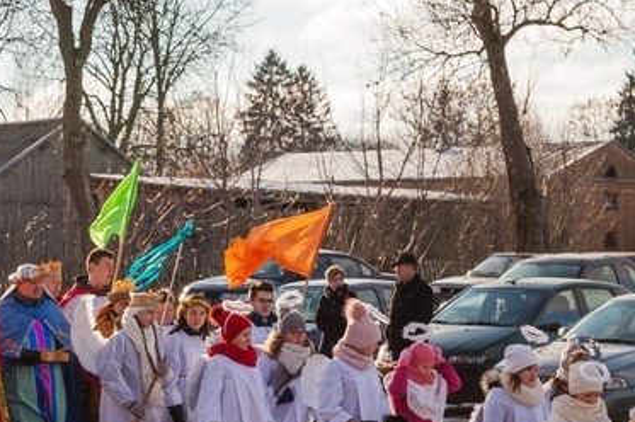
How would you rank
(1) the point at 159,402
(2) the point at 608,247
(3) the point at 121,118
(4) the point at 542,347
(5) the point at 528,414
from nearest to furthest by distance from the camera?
1. (5) the point at 528,414
2. (1) the point at 159,402
3. (4) the point at 542,347
4. (3) the point at 121,118
5. (2) the point at 608,247

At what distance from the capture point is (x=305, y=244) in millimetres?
12665

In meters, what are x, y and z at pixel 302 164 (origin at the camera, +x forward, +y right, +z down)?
(66.46, -0.64, -1.95)

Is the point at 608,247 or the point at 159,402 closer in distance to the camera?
the point at 159,402

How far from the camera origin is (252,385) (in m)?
11.0

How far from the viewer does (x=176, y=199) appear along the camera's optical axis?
108 feet

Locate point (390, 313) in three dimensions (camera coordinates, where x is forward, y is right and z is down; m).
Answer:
(16.52, 0.76, 1.07)

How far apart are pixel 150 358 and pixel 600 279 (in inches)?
469

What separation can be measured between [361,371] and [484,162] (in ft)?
114

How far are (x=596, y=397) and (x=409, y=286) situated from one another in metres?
7.08

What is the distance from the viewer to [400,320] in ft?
53.7

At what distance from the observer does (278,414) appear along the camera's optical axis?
11372 millimetres

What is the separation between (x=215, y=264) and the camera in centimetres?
3505

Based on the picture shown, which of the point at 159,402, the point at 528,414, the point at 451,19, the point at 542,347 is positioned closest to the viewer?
the point at 528,414

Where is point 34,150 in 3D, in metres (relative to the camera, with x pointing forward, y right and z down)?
(48.04, -8.50, -1.82)

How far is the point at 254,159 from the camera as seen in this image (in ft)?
112

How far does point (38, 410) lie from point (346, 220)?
23.5 metres

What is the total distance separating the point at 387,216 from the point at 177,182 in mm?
5406

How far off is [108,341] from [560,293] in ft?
28.4

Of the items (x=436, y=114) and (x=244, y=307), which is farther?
(x=436, y=114)

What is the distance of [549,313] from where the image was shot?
1869 centimetres

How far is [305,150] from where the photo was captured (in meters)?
76.3

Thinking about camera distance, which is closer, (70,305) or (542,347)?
(70,305)
